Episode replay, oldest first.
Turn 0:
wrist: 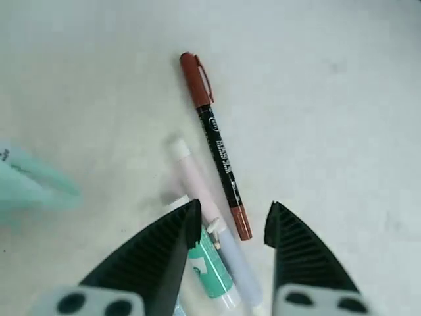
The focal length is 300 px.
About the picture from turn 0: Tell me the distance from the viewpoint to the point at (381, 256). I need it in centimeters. Roughly 23.9cm
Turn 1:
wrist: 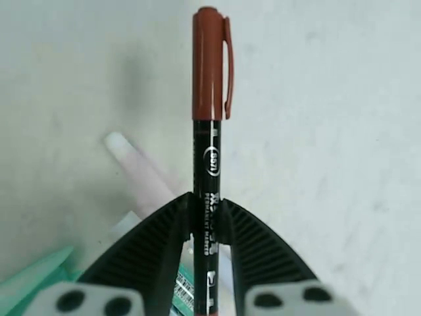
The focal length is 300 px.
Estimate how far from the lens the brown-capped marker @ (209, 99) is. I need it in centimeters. Roughly 12.1cm
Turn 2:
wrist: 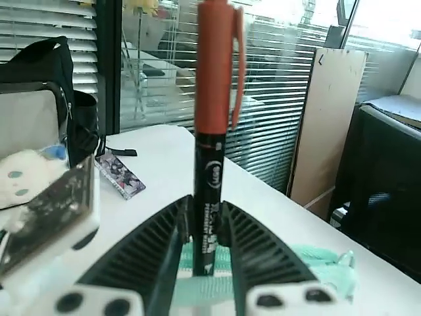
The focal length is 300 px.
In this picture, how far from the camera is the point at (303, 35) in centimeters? Roughly 120.3cm
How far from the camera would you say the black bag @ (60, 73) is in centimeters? Roughly 47.3cm
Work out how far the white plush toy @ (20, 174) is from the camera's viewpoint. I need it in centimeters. Roughly 45.0cm
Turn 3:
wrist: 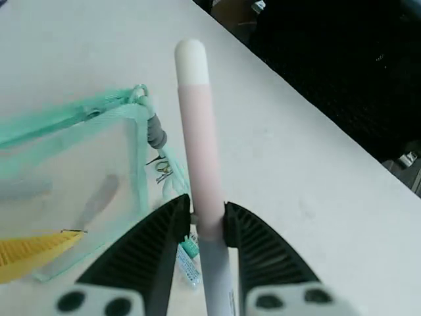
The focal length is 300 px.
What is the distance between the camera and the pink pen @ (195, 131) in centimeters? Roughly 12.3cm
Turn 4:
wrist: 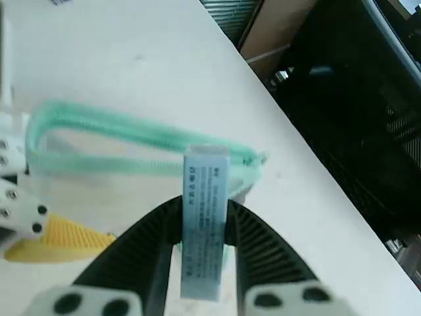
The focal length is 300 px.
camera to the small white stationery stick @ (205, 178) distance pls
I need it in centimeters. Roughly 11.5cm
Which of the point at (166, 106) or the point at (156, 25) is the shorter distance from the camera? The point at (166, 106)
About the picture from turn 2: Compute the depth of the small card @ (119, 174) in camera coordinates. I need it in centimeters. Roughly 56.5cm
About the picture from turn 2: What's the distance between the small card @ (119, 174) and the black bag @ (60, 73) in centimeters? Roughly 19.9cm
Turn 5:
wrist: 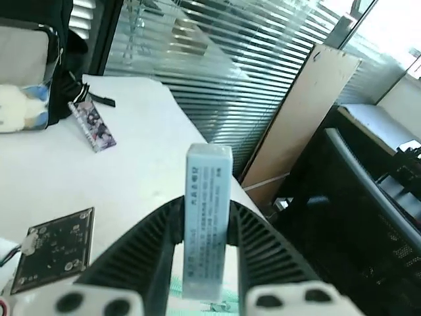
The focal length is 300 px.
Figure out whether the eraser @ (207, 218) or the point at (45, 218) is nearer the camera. The eraser @ (207, 218)
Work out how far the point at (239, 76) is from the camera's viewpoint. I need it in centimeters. Roughly 115.1cm
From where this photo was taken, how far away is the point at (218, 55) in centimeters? Roughly 101.2cm
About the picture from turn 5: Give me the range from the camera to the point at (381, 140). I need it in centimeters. Roughly 152.9cm
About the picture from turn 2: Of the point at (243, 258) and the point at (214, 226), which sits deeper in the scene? The point at (214, 226)
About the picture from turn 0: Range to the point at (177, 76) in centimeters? Roughly 22.5cm
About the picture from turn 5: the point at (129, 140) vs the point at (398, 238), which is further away The point at (129, 140)
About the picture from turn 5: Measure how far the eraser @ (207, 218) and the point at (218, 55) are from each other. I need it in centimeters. Roughly 96.7cm
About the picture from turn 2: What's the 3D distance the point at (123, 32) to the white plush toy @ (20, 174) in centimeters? Roughly 43.3cm
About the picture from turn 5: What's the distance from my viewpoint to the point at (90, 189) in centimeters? Roughly 48.6cm
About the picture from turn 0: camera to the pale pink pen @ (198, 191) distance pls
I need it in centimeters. Roughly 21.8cm
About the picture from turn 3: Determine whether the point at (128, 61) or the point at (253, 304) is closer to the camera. The point at (253, 304)
